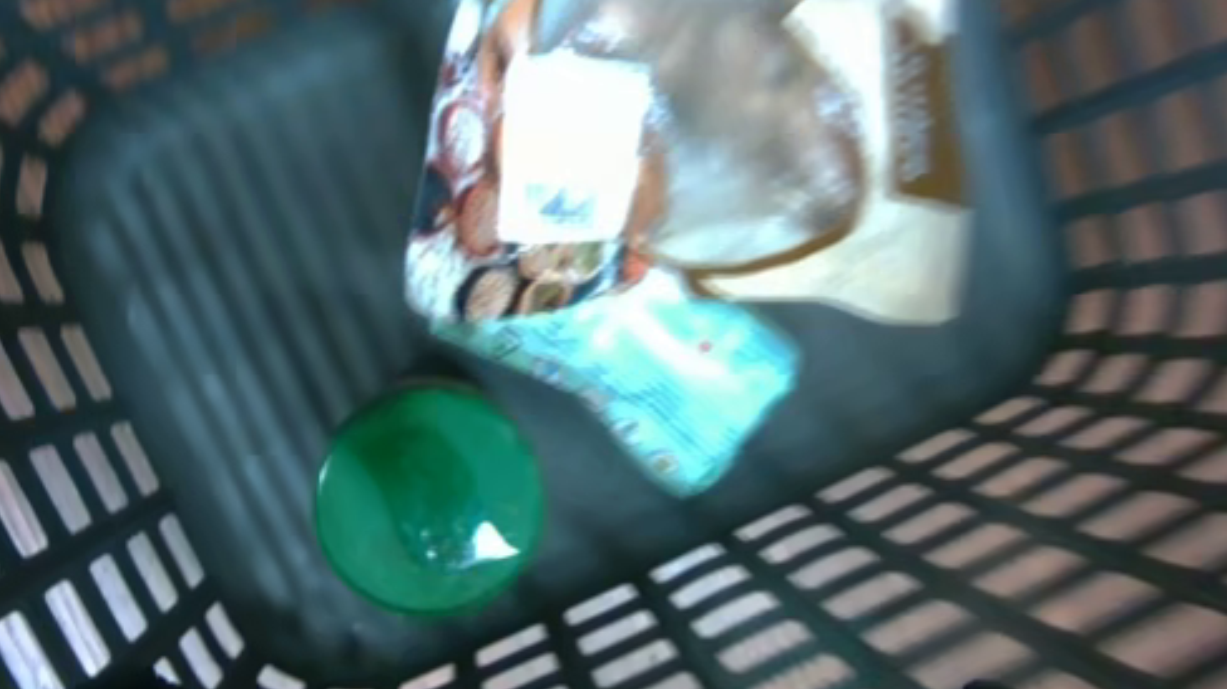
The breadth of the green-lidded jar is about 6 centimeters.
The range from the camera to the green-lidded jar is 23 centimeters.
